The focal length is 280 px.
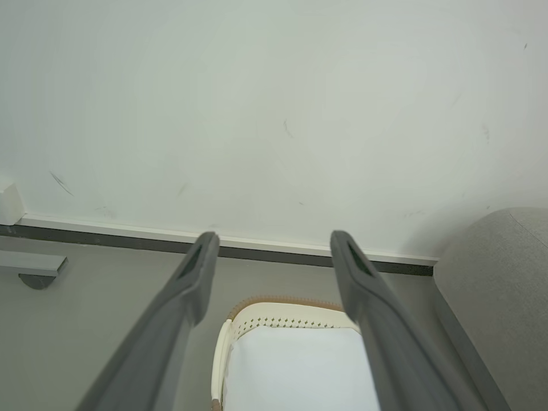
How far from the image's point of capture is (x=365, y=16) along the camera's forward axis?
0.473 meters

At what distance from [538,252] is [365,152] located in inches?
13.96

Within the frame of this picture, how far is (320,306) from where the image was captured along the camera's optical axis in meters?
0.498

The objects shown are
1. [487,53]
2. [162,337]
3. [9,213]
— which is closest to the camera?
[162,337]

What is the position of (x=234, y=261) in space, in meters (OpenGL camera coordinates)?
(-0.105, -0.152, -0.746)

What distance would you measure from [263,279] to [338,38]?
55.0cm

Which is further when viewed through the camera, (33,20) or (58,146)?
(58,146)

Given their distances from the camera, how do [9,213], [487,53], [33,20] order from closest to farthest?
[33,20]
[487,53]
[9,213]

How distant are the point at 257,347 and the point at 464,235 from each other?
0.505 m

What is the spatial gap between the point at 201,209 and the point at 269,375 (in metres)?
0.390

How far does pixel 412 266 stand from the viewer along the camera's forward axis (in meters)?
0.818

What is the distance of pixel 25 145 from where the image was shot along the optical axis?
0.553m

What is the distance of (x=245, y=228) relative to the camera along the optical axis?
0.707 m

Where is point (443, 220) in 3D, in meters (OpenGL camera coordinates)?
(0.446, -0.040, -0.731)

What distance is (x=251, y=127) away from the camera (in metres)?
0.565

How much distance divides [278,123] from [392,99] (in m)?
0.227

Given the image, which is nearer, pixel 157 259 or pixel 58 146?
pixel 58 146

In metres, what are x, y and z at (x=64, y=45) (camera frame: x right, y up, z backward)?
(-0.358, 0.276, -0.464)

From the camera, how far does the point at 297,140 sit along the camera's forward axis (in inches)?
23.15

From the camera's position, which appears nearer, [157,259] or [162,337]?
[162,337]

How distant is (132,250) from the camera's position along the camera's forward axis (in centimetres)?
70.7

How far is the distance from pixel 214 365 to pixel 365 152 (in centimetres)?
49.9

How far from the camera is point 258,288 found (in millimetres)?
680
